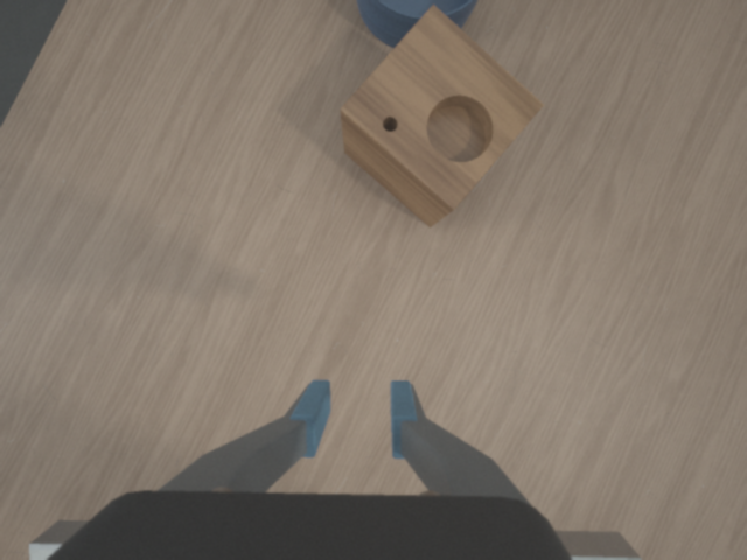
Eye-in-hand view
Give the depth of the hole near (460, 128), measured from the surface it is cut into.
0.4 inches
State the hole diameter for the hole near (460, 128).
1.5 inches
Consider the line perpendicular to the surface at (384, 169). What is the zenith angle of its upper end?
90 deg
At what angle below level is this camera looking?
87 deg
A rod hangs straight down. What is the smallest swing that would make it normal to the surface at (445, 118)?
0 deg
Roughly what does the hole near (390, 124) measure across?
0.3 inches
